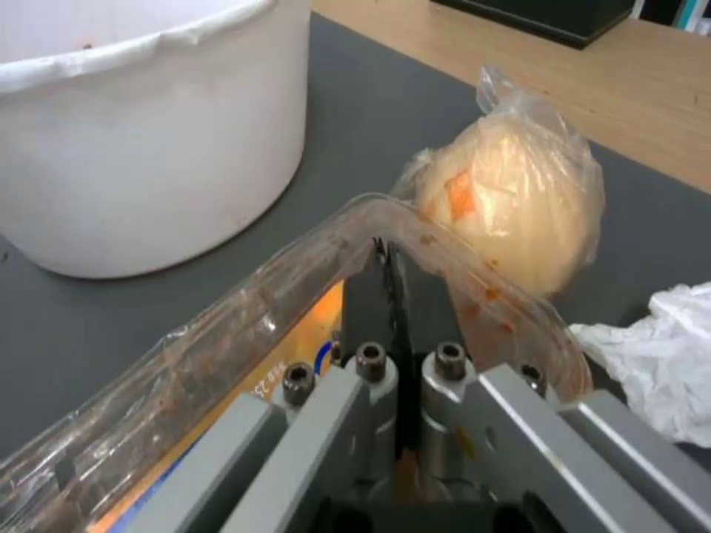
What depth does the camera see the point at (625, 176) at?
Options: 111 millimeters | 160 millimeters | 231 millimeters
231 millimeters
please estimate depth for the point at (554, 235)
Options: 80 millimeters | 143 millimeters
143 millimeters
which is nearer, the point at (663, 146) or the point at (21, 359)
Options: the point at (663, 146) | the point at (21, 359)
the point at (21, 359)
Is the point at (64, 330) farther from the camera than the point at (505, 346), or is it the other way around?
Options: the point at (505, 346) | the point at (64, 330)
the point at (64, 330)
Guess how far the point at (526, 439) is from the lens.
Options: 67 millimeters | 10 millimeters | 36 millimeters | 19 millimeters
67 millimeters
Work out how far the point at (663, 146) is from the point at (21, 359).
Options: 393 millimeters | 834 millimeters
393 millimeters
